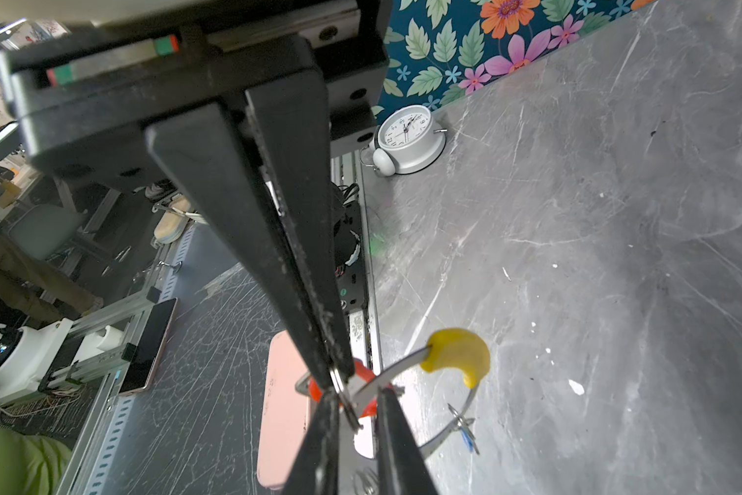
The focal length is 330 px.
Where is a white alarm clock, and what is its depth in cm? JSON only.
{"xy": [407, 144], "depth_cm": 55.5}
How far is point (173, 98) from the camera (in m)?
0.08
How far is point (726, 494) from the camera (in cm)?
23.1
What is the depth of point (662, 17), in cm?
51.0
